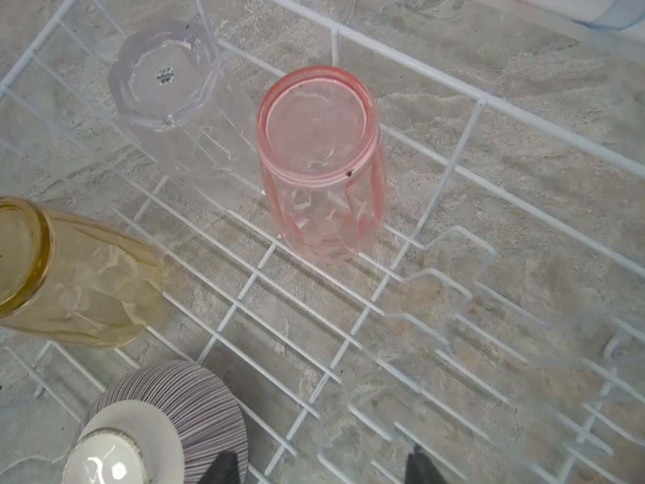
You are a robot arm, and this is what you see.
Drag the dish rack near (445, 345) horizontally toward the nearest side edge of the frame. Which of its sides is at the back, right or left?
left
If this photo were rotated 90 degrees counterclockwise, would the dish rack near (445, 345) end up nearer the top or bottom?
top
